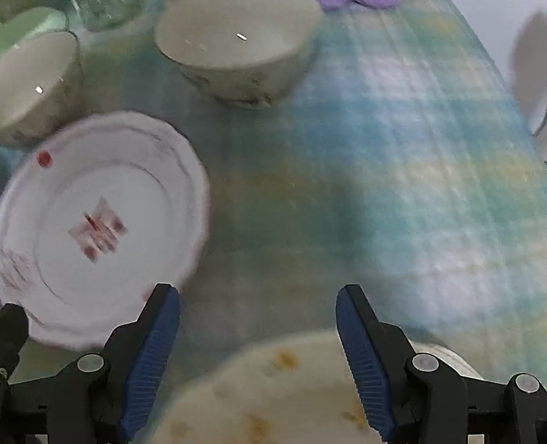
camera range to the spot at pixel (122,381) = 71 mm.
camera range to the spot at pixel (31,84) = 270 mm.
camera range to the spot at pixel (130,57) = 326 mm.
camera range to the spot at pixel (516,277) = 214 mm.
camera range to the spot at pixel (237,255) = 233 mm.
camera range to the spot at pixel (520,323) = 200 mm.
